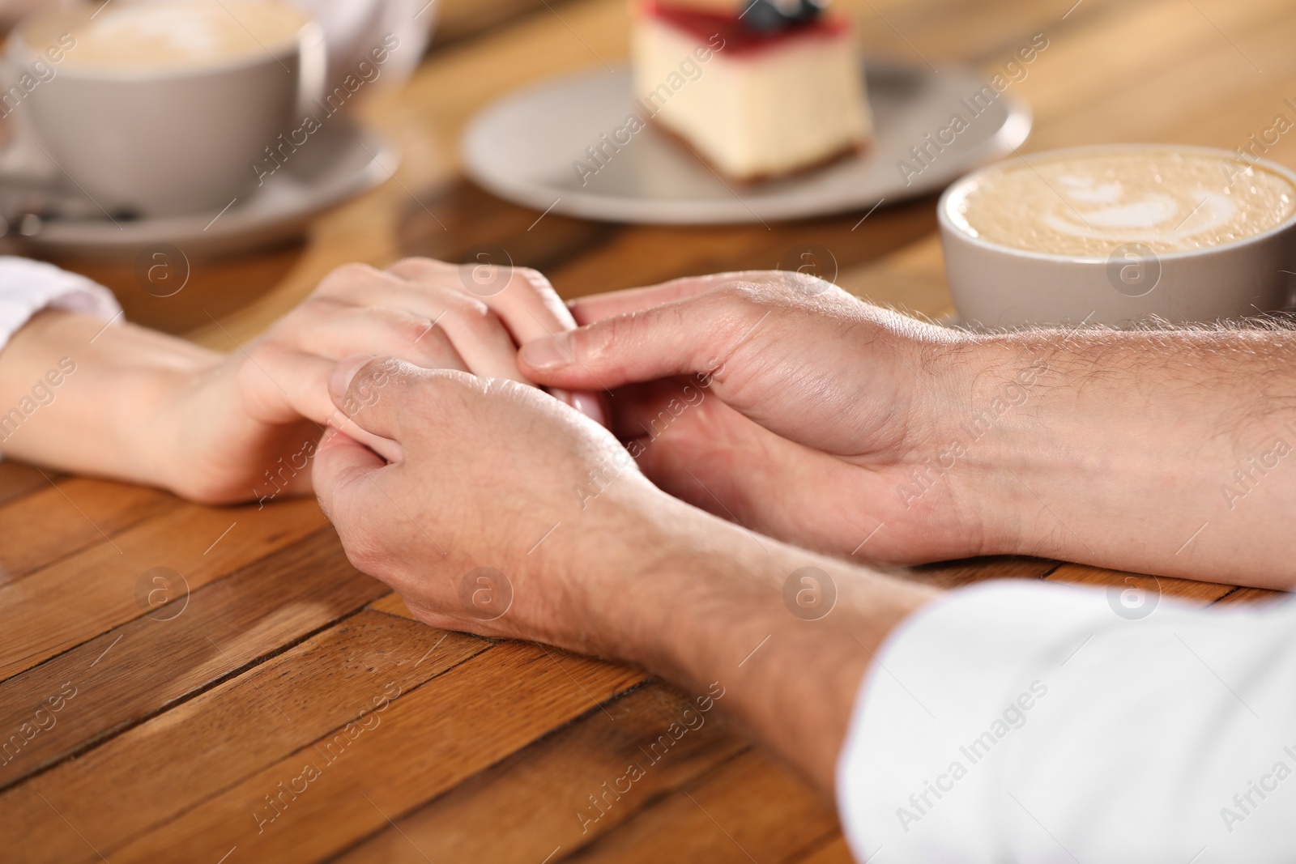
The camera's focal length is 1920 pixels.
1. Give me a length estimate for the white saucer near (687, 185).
approximately 0.195 m
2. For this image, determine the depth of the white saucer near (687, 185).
approximately 0.662 m
